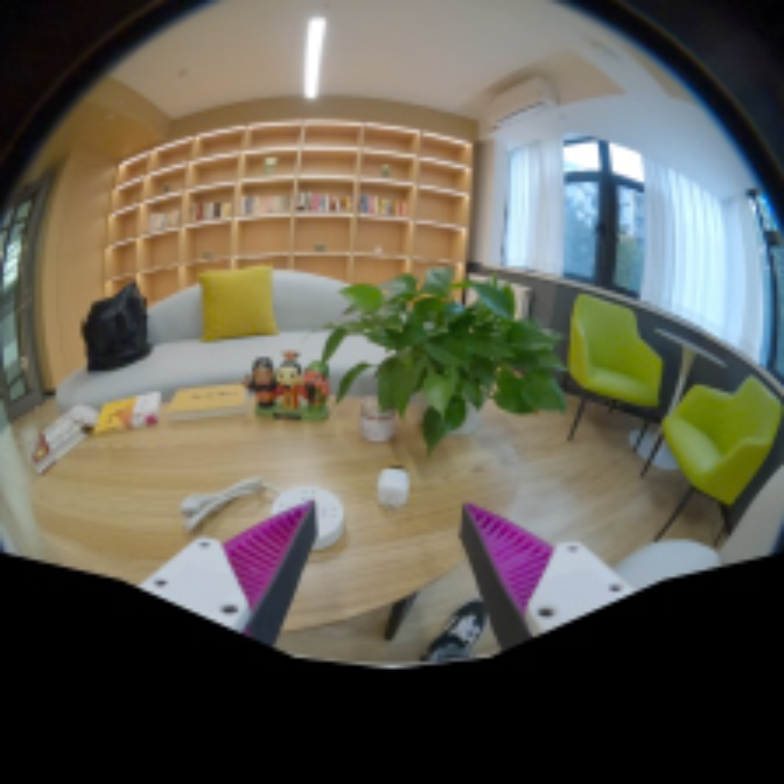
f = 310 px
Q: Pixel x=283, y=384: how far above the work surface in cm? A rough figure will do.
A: It's 7 centimeters up.
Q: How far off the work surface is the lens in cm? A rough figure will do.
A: It's 34 centimeters up.
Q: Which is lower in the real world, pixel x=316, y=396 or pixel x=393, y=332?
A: It's pixel x=316, y=396.
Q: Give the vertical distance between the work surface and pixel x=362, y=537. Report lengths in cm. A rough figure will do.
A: Its height is 0 centimeters.
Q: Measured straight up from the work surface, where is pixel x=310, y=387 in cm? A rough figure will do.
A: Its height is 7 centimeters.
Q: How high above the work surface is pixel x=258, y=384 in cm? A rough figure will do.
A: It's 7 centimeters up.
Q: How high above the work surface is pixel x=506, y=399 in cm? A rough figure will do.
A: Its height is 15 centimeters.
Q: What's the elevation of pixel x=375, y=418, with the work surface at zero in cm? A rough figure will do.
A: It's 5 centimeters up.
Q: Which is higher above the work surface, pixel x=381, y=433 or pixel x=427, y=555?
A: Pixel x=381, y=433 is higher.
